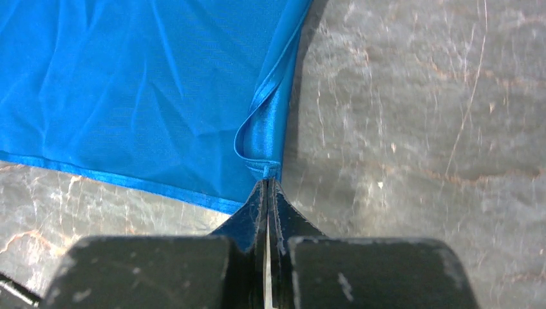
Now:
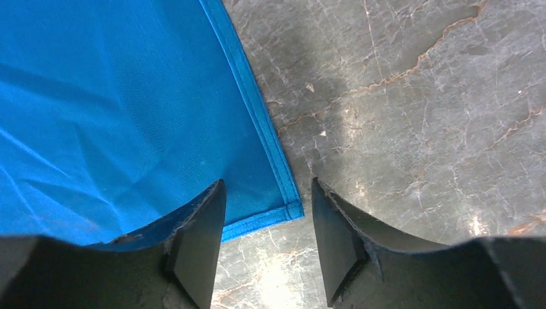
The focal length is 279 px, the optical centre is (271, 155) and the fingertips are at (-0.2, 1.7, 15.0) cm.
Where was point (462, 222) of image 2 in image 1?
out of view
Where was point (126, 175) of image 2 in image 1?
[222, 122]
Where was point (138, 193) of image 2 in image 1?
[220, 138]
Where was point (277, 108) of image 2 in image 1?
[362, 145]
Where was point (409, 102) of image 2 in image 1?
[455, 203]
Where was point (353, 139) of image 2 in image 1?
[399, 203]
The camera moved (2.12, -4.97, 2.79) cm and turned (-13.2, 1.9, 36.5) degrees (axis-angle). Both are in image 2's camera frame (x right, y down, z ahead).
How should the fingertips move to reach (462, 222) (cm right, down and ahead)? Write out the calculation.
Match in image 1: out of view, so can't triangulate
Depth by eye ≈ 15.4 cm
Right of the camera ≈ 10.7 cm
Down from the camera ≈ 3.7 cm
Offset = (right, down, depth) - fingertips = (10.7, 3.7, 15.4) - (-0.2, 1.7, 15.0) = (10.9, 2.0, 0.4) cm
Between the fingers? no
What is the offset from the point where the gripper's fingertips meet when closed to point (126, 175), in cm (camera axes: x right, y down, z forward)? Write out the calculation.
Match in image 1: (222, 122)
Lens distortion: small
Without the rotation = (222, 122) rotated by (13.2, -1.9, -36.5) degrees = (180, 99)
Disparity in y = 99 - 175 = -76 px
Pixels from centre = 99 - 155 = -56 px
Depth = (focal length * move down - pixels from centre * move ahead) / disparity = (279 * (-4.97) - (-56) * 2.79) / (-76) = (-1386.63 - (-156.24)) / (-76) = -1230.39 / (-76) = 16.2 cm
Right of the camera = (x - centre x) * depth / focal length = (126 - 271) * 16.2 / 279 = -8.4 cm
Down from the camera = (y - centre y) * depth / focal length = (175 - 155) * 16.2 / 279 = 1.2 cm
Offset = (right, down, depth) - fingertips = (-8.4, 1.2, 16.2) - (-0.2, 1.7, 15.0) = (-8.2, -0.5, 1.2) cm
Between the fingers? no
